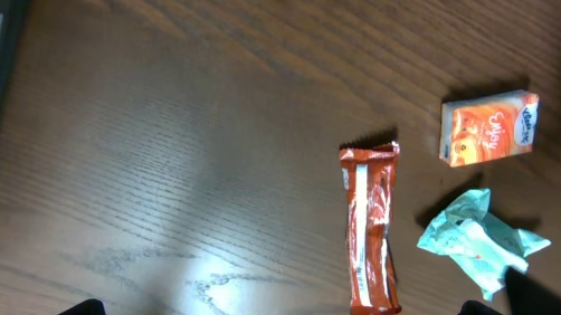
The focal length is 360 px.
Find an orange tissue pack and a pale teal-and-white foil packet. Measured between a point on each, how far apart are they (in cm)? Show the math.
Orange tissue pack: pixel (490, 123), depth ≈ 29.4 cm
Pale teal-and-white foil packet: pixel (467, 235), depth ≈ 31.7 cm
Difference across the image ≈ 9.4 cm
Depth difference = 31.7 − 29.4 = 2.3 cm
Total distance = √(difference across the image² + depth difference²) = √(9.4² + 2.3²) = 9.7 cm
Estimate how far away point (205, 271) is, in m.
0.357
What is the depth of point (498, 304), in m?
0.402
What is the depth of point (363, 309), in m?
0.371
